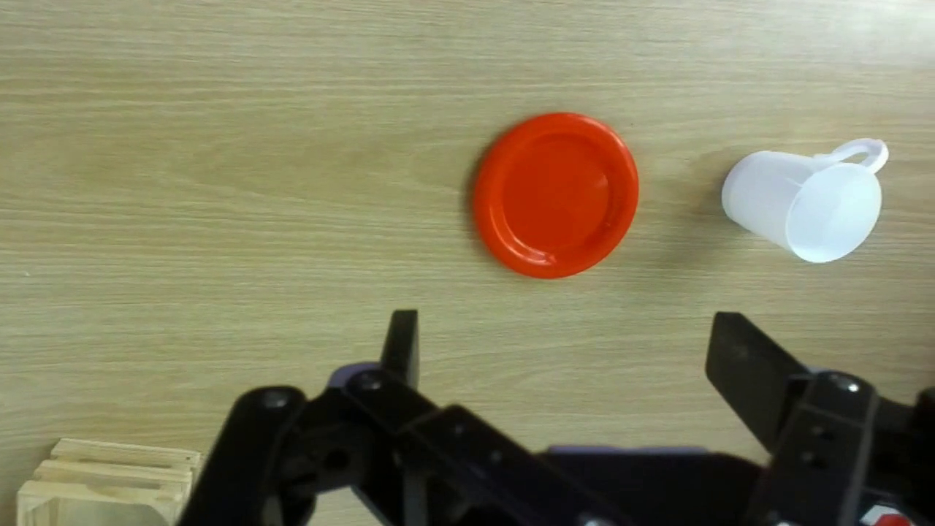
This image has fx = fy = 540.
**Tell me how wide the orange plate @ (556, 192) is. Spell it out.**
Five inches.

